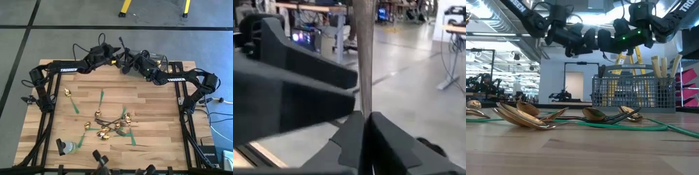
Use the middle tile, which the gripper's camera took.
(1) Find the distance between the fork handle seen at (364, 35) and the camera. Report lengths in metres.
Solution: About 0.093 m from the camera.
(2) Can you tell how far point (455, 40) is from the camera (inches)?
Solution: Approximately 111.6 in.
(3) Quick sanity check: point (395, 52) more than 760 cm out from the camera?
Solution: No
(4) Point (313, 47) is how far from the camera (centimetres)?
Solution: It's 353.4 cm away.
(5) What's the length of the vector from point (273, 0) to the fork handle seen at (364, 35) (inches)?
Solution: That's roughly 161.1 in.
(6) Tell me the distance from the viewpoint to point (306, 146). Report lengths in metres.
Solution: Looks like 1.631 m.
